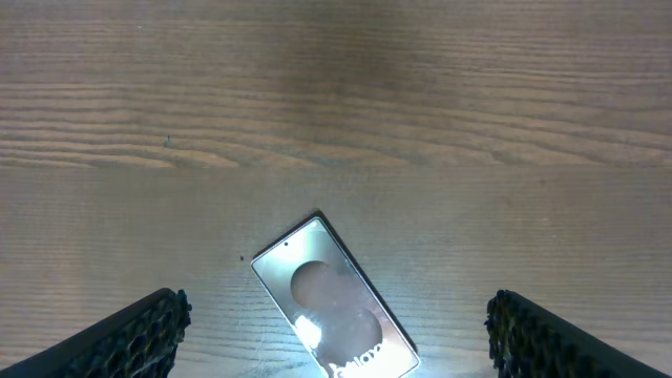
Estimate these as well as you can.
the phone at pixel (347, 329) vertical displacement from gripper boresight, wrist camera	17.5 cm down.
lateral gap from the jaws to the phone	0.8 cm to the right.
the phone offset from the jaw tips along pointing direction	14.8 cm.
